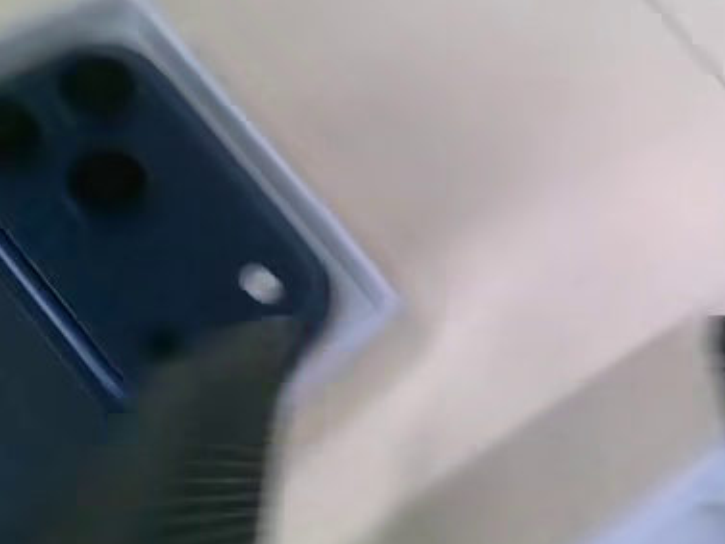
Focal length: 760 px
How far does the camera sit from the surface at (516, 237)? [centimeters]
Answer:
~17.0 cm
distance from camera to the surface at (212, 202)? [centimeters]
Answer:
~16.1 cm
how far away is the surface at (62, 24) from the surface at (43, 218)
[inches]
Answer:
~1.8 in
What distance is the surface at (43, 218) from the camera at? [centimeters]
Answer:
~15.3 cm
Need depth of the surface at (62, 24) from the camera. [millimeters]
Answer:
~169 mm
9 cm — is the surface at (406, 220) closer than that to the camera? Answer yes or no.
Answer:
no
